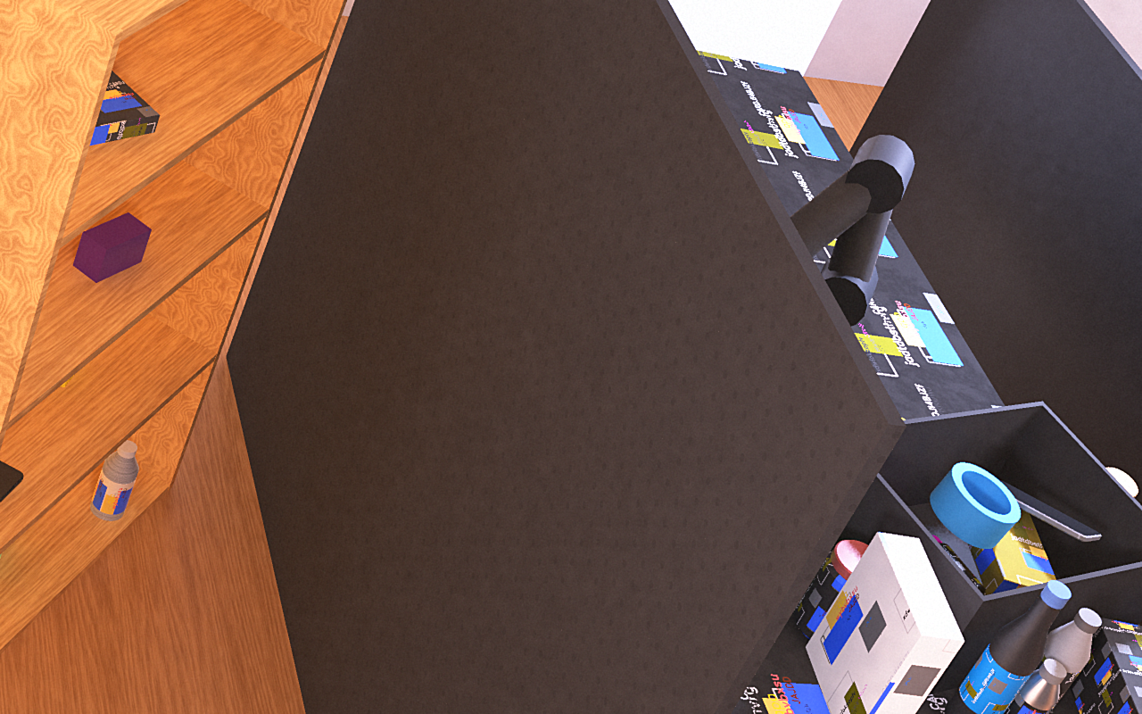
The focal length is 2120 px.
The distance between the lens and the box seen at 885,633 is 2.41 m.
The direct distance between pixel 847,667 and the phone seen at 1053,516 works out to 0.43 m.
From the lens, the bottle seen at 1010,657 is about 2.48 m away.
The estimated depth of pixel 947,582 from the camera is 2.52 m.
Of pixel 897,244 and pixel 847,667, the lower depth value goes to pixel 847,667.
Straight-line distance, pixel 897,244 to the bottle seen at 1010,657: 1.13 m.
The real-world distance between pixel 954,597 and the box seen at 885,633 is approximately 0.15 m.
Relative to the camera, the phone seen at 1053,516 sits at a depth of 2.73 m.
